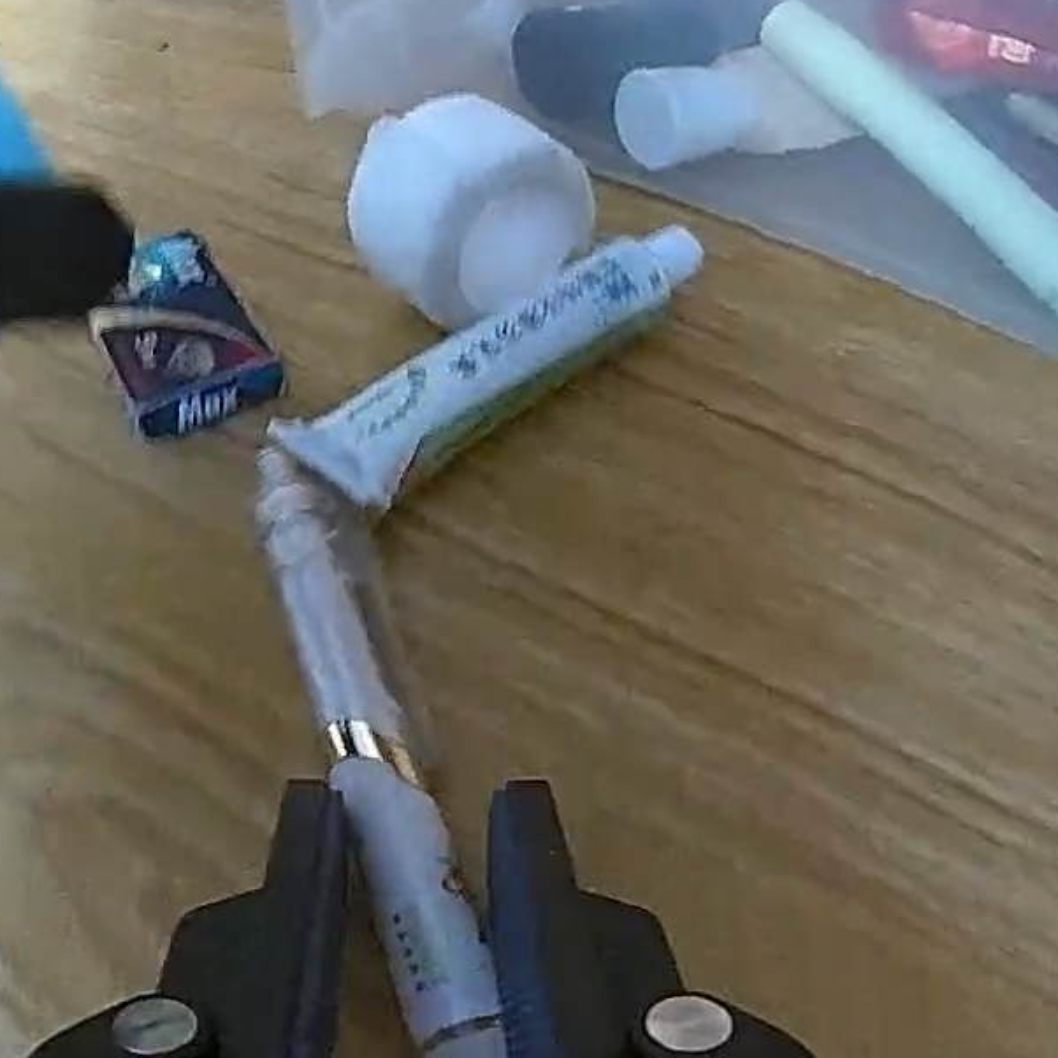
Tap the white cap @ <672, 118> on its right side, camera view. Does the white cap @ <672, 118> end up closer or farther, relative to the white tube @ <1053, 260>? farther
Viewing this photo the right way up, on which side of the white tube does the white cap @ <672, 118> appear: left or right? left
